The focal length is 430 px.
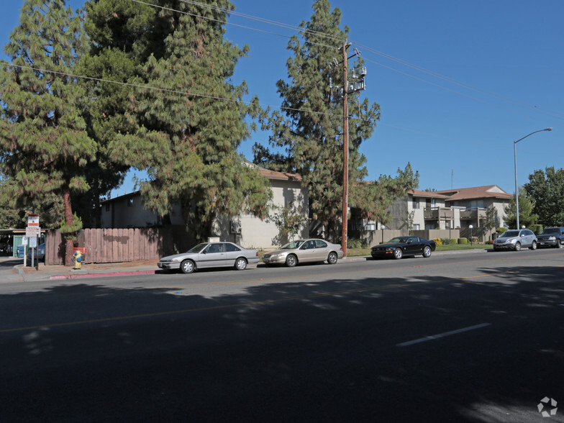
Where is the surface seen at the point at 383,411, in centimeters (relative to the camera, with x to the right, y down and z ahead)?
(95, 188, 400)

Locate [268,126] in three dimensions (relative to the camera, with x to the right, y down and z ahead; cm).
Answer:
(-111, -703, 3544)

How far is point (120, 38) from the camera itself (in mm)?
29781

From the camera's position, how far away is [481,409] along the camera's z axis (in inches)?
160

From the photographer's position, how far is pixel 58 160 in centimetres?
2200

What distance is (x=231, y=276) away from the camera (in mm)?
15961

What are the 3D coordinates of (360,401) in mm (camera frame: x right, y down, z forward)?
(780, 1878, 4223)

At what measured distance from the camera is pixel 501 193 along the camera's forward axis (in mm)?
61125

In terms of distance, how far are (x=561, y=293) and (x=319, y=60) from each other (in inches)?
1150

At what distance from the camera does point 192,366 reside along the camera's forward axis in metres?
5.22

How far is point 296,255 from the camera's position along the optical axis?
70.6ft

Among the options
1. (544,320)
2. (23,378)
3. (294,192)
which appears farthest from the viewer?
(294,192)

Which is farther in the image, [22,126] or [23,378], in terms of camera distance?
[22,126]

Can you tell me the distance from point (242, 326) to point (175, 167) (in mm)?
15836

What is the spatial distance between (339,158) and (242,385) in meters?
29.1

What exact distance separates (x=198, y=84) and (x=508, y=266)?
17791mm

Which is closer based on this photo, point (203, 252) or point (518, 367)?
point (518, 367)

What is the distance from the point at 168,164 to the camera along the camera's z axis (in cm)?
2219

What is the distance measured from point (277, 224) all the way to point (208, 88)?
463 inches

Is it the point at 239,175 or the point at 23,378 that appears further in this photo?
the point at 239,175

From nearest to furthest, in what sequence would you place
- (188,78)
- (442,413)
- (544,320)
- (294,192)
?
(442,413)
(544,320)
(188,78)
(294,192)

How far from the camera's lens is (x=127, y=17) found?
28.6m

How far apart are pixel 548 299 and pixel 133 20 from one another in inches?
1092
